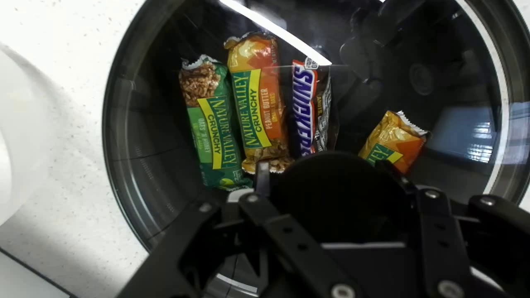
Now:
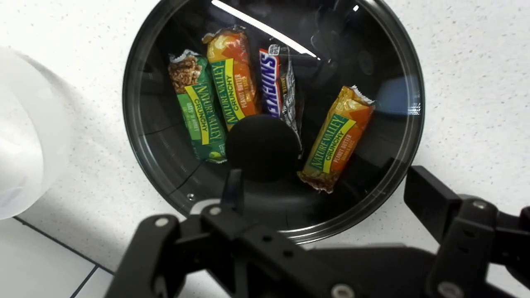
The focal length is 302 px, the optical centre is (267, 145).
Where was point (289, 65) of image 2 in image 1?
[328, 81]
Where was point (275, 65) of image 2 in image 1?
[312, 81]
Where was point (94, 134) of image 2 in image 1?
[81, 145]
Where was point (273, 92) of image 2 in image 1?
[307, 113]
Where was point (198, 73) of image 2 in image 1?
[215, 83]
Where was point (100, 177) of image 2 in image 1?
[85, 195]
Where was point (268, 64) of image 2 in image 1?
[303, 79]
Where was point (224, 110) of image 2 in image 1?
[243, 130]
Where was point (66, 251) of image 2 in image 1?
[36, 279]
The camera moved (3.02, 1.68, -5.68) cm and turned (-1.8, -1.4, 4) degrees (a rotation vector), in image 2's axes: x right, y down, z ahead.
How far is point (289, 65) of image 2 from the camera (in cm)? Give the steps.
Same point in image 1: (328, 81)
Lens distortion: small
With the camera's turn undone = (328, 81) rotated by (1.8, 1.4, -4) degrees = (331, 66)
Disparity in x = 331 - 289 = 42 px
Pixels from centre = 331 - 267 = 64 px
Depth = (focal length * move right - pixels from centre * move ahead) / disparity = (302 * 3.02 - 64 * (-5.68)) / 42 = (912.04 - (-363.52)) / 42 = 1275.56 / 42 = 30.4 cm
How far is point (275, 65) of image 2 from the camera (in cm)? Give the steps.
Same point in image 1: (312, 81)
Lens distortion: small
With the camera's turn undone = (312, 81) rotated by (1.8, 1.4, -4) degrees = (315, 67)
Disparity in x = 315 - 275 = 40 px
Pixels from centre = 315 - 267 = 48 px
Depth = (focal length * move right - pixels from centre * move ahead) / disparity = (302 * 3.02 - 48 * (-5.68)) / 40 = (912.04 - (-272.64)) / 40 = 1184.68 / 40 = 29.6 cm
